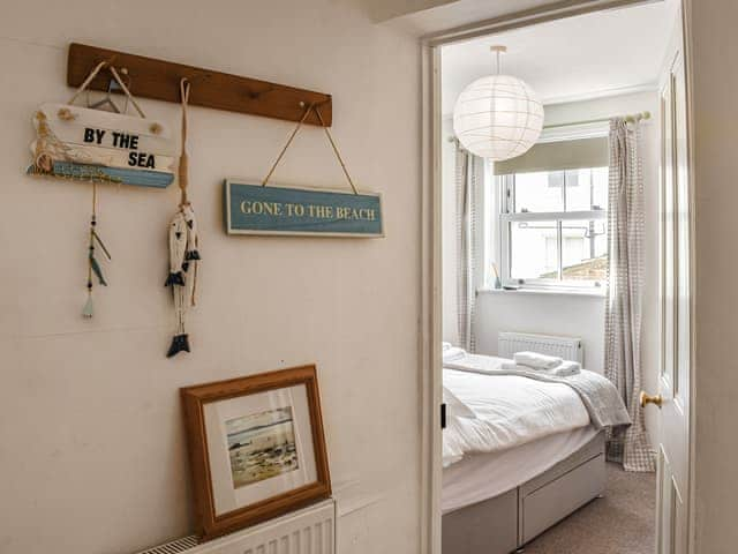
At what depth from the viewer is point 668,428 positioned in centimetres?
175

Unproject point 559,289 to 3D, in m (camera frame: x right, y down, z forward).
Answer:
(1.53, 0.10, 4.86)

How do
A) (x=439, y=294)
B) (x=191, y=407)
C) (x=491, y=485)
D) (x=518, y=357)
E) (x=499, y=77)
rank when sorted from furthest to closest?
(x=518, y=357) > (x=499, y=77) > (x=491, y=485) > (x=439, y=294) > (x=191, y=407)

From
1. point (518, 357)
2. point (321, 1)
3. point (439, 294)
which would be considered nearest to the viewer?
point (321, 1)

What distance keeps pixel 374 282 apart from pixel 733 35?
964 mm

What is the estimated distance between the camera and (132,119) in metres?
1.12

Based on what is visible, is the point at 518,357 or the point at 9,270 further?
the point at 518,357

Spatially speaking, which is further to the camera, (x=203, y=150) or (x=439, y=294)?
(x=439, y=294)

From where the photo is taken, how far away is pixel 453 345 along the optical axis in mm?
5246

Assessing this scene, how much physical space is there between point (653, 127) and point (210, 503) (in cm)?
408

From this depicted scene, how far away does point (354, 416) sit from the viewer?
158 centimetres

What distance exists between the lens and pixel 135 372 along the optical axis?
1.17 m

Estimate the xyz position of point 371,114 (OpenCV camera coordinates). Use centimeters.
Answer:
(1, -43, 161)

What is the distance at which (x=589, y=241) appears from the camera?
475 cm

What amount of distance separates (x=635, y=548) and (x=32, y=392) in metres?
2.93

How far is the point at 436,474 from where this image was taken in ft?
5.90

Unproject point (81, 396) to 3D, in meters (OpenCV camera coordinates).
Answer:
(-0.52, 0.22, 1.09)

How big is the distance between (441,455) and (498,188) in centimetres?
375

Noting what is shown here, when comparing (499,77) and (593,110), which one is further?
(593,110)

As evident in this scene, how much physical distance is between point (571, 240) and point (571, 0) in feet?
11.7

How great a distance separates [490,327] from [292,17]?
4069 millimetres

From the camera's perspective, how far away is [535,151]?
4.82 m

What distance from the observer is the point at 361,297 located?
1.60 metres
